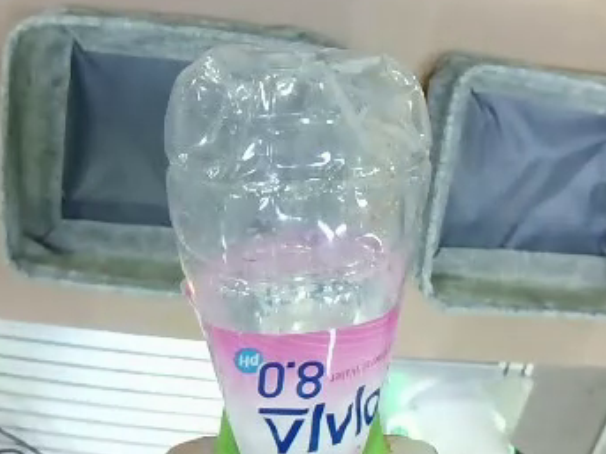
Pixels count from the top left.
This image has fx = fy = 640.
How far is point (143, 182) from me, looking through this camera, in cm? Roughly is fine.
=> 57 centimetres
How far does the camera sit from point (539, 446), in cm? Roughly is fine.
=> 196 centimetres
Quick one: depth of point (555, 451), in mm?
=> 1981 millimetres
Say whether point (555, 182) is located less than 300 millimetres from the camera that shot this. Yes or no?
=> No
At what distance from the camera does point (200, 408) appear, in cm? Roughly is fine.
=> 84 centimetres
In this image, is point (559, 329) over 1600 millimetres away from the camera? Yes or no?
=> No
